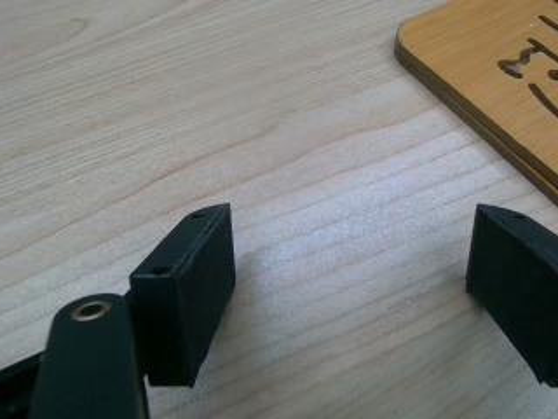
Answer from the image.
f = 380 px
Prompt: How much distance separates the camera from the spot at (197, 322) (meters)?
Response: 0.071 meters

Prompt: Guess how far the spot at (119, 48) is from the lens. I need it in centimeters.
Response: 16.2 centimeters

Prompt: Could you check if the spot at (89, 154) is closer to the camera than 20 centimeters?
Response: Yes

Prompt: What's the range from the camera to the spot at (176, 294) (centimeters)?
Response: 6.4 centimeters

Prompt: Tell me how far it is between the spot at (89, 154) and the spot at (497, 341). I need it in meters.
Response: 0.138 meters

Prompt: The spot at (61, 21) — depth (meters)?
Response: 0.173 meters

